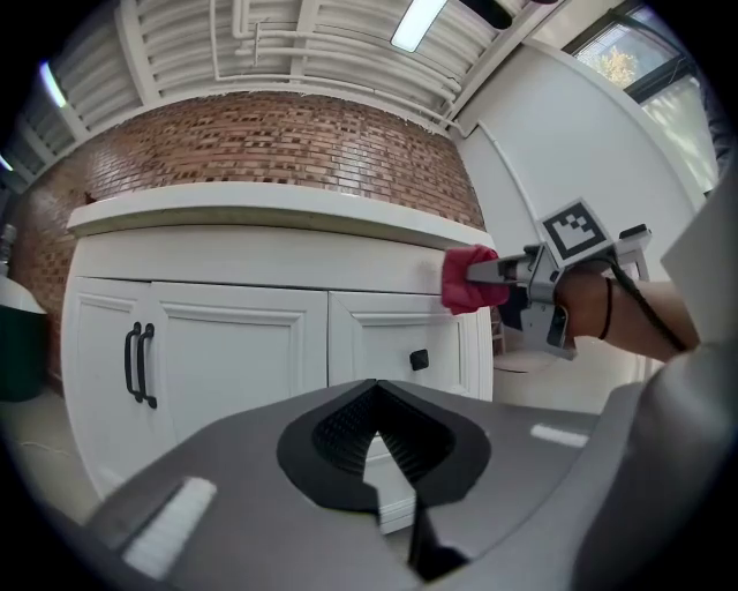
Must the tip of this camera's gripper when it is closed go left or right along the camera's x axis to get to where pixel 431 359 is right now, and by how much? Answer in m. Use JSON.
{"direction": "right", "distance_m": 0.099}

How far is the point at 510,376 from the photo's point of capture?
0.52 metres

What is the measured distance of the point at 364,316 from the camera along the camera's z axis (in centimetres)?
25.2

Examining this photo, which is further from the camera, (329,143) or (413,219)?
(329,143)

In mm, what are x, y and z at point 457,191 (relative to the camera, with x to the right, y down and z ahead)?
(660, -781, 1118)

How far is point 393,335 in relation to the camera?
26.5 centimetres

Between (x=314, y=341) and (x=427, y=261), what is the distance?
0.772ft

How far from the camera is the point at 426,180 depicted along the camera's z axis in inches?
40.26

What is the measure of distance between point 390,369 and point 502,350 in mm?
961

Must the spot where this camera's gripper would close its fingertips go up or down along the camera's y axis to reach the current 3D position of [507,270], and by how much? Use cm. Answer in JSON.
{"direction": "up", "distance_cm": 8.2}

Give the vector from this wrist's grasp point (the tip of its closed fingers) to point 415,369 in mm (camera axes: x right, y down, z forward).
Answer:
(64, 64, 143)

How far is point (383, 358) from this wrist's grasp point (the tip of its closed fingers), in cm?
15.0

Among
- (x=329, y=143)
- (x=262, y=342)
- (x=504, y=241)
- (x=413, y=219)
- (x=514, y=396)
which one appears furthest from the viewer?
(x=504, y=241)

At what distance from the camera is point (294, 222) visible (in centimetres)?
23.1

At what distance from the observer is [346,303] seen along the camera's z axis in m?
0.25

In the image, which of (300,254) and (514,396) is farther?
(514,396)

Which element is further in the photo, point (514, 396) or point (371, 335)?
point (514, 396)

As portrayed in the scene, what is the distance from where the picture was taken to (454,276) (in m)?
0.24

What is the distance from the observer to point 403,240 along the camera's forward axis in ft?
0.97

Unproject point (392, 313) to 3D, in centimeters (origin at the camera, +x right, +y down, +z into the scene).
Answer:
(3.6, 2.9, 26.8)

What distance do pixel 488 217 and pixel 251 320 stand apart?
1.53 m

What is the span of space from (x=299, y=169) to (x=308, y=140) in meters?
0.27

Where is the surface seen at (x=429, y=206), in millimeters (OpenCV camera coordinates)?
(372, -551, 981)

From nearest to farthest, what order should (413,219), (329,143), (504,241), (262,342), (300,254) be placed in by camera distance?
(262,342) < (300,254) < (413,219) < (329,143) < (504,241)

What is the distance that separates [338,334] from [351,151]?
3.674ft

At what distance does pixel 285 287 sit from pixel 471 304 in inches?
10.36

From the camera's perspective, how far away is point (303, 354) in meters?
0.22
